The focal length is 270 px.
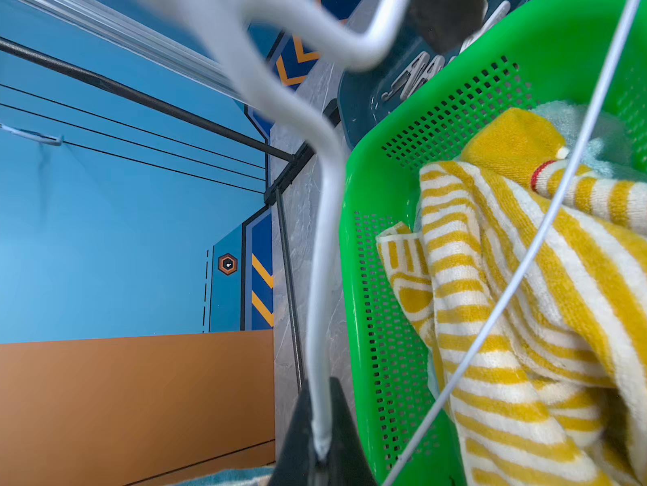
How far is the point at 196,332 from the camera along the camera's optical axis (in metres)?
0.534

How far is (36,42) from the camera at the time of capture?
510 millimetres

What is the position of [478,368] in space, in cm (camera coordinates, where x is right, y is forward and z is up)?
(8.8, 15.6, -6.7)

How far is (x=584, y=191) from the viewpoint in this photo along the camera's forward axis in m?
0.161

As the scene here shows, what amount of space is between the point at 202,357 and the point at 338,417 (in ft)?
1.763

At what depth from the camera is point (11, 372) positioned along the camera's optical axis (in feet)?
1.247

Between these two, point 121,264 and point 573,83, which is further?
point 121,264

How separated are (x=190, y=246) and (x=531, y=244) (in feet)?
1.912

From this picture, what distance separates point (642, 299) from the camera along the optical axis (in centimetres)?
11.0

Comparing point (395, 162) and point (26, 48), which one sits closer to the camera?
point (395, 162)

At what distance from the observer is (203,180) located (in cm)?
63.6

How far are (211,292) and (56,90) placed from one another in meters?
0.459

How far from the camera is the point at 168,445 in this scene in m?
0.459

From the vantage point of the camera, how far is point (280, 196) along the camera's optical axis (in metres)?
0.661

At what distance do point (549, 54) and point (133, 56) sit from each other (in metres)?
0.788

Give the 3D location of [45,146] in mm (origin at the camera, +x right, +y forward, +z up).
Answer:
(-491, 476, 160)

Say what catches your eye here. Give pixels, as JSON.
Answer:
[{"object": "loose hanger", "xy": [320, 260]}]

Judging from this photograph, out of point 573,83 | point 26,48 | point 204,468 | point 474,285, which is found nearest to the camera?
point 474,285
